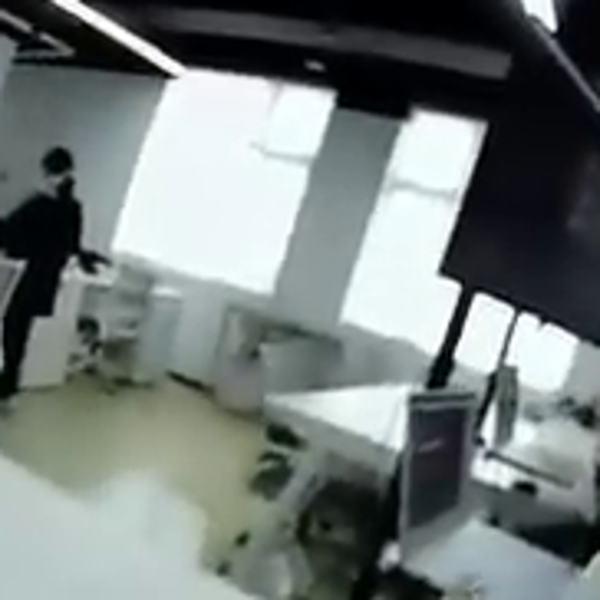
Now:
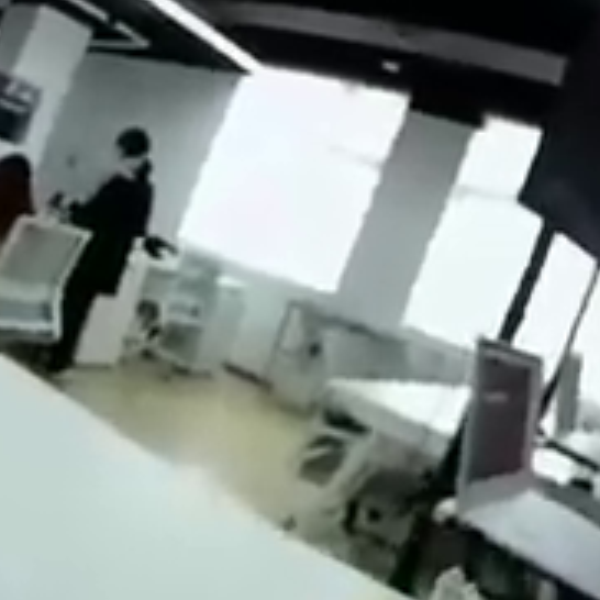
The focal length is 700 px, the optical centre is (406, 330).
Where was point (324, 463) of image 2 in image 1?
[274, 476]
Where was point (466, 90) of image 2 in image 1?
[393, 85]
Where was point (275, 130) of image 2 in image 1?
[201, 133]
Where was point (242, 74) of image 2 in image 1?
[167, 78]
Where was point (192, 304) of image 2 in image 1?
[131, 317]
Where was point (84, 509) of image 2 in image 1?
[56, 593]
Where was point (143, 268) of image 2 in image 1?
[79, 285]
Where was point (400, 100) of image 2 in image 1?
[326, 98]
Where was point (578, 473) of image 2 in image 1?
[520, 477]
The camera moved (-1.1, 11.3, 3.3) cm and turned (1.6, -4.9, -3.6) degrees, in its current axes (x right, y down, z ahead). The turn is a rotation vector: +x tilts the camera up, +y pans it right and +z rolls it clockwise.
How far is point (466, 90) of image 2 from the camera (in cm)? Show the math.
Same point in image 1: (393, 85)
Lens distortion: too large to triangulate
Estimated depth ≈ 483.3 cm
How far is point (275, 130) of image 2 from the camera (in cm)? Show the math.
Same point in image 1: (201, 133)
Lens distortion: too large to triangulate
Estimated depth ≈ 558.0 cm
